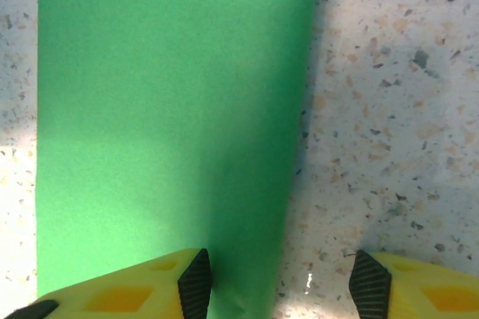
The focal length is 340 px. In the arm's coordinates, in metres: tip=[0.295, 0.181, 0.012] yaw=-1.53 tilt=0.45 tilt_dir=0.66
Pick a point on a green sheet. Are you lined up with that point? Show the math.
Green sheet: pixel (174, 31)
Where the gripper would land: (288, 258)
Gap right in the picture ~ -0.032 m
Gap up in the picture ~ 0.065 m
Picture right, in the arm's axes = (cos(yaw), sin(yaw)) = (cos(-1.53), sin(-1.53)) = (0.041, -0.999)
Picture up, in the arm's axes = (-sin(yaw), cos(yaw)) = (0.999, 0.041)
Move = gap right * picture right + gap up * picture up = -0.032 * (0.041, -0.999) + 0.065 * (0.999, 0.041) = (0.064, 0.035) m
Target = tip + move = (0.295, 0.181) + (0.064, 0.035) = (0.359, 0.216) m
Length of the move = sqrt(0.064**2 + 0.035**2) = 0.073 m
Lined up (within 0.02 m)? 0.073 >= 0.02, so no
